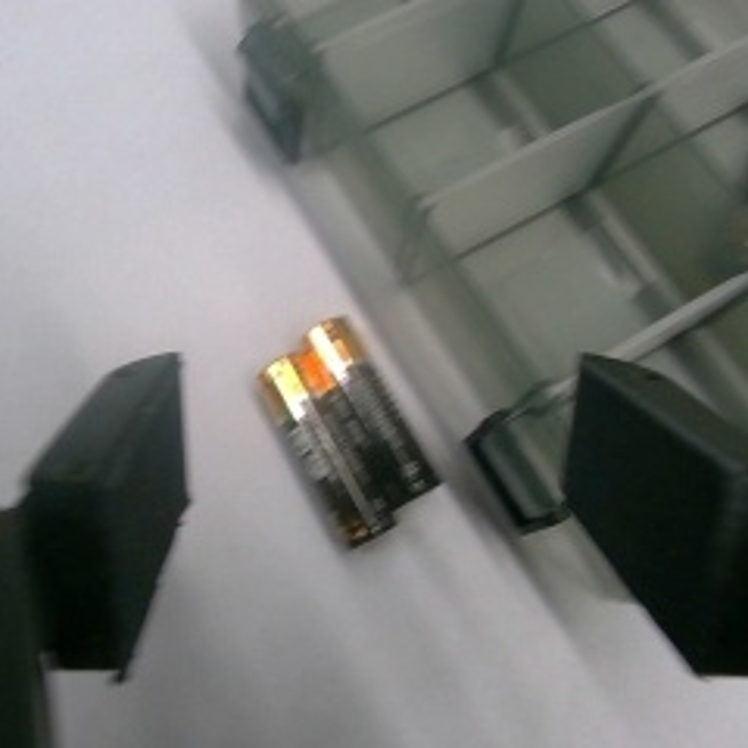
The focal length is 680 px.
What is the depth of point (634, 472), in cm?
8.2
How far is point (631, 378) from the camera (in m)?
0.088
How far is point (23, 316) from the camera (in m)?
0.186
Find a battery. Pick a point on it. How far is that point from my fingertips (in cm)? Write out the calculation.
Where the fingertips would meet: pixel (367, 412), depth ≈ 11.2 cm
Battery: pixel (331, 459), depth ≈ 16.1 cm
Ahead = object depth − fingertip depth = 16.1 − 11.2 = 4.9 cm
Right of the fingertips ≈ -0.4 cm
Down from the fingertips ≈ 1.4 cm
Distance = √(ahead² + right² + down²) = √(4.9² + (-0.4)² + 1.4²) = 5.1 cm
